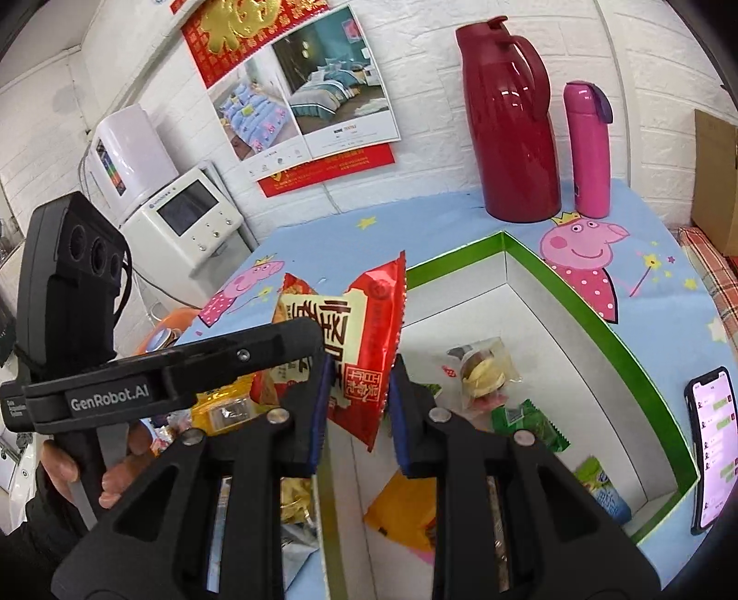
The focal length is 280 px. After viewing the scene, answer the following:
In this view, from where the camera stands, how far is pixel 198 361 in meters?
0.08

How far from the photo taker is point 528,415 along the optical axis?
14.4 cm

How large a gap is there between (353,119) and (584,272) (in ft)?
1.49

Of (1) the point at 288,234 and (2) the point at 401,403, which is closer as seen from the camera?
(2) the point at 401,403

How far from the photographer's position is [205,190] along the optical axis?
26.18 inches

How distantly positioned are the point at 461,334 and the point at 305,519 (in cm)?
21.5

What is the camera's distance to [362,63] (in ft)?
1.22

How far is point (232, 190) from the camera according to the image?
0.71 metres

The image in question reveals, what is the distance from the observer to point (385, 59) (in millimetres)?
372

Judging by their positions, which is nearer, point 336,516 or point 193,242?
point 336,516

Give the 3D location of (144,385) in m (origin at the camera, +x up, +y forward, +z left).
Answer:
(-0.028, 0.062, 0.061)

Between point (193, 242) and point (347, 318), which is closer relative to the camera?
point (347, 318)

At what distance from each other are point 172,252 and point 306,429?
0.69 meters

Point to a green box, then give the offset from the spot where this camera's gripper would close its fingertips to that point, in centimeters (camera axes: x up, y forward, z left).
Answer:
(595, 319), offset (1.7, 1.2, -16.2)

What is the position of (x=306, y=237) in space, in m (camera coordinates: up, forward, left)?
(0.115, 0.612, 0.108)

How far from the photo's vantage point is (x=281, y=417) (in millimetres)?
77

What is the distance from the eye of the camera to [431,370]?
0.809 feet

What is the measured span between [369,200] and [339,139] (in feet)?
0.50
